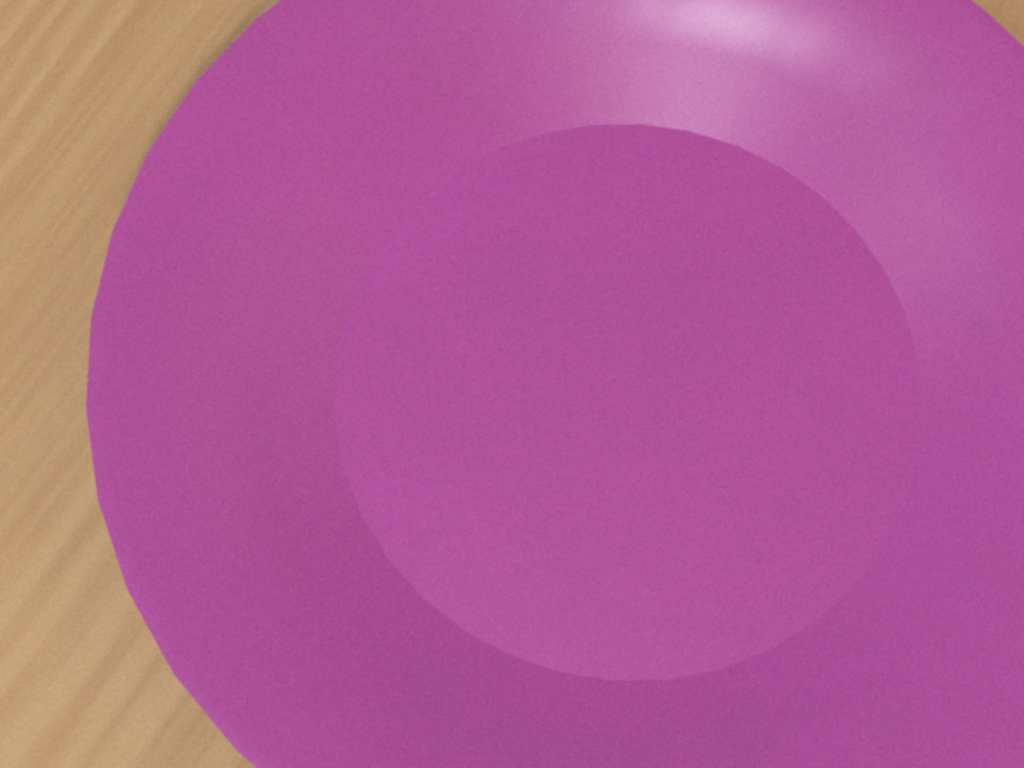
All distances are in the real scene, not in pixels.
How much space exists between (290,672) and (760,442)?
8.9 cm

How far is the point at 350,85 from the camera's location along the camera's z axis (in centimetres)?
33.1

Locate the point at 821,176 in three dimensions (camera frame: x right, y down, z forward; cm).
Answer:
(5.6, -3.7, 33.6)

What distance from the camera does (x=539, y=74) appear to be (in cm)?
33.9

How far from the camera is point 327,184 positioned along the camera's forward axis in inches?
12.97

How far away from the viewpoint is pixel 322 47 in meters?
0.329

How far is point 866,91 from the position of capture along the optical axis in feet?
1.094

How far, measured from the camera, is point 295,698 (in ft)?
0.959

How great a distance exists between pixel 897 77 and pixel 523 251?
0.241 ft

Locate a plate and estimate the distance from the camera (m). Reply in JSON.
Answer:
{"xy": [581, 385], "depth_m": 0.324}

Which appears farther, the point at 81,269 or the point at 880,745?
the point at 81,269

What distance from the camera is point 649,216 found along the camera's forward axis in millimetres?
334

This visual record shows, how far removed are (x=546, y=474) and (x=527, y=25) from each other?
0.271 feet

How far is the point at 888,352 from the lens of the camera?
1.069 feet

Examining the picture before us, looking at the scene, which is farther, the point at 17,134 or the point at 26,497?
the point at 17,134

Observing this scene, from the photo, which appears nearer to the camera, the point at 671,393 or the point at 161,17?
the point at 671,393

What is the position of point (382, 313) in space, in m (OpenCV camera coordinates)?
(-0.023, -0.012, 0.328)

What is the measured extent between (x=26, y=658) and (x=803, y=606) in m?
0.130
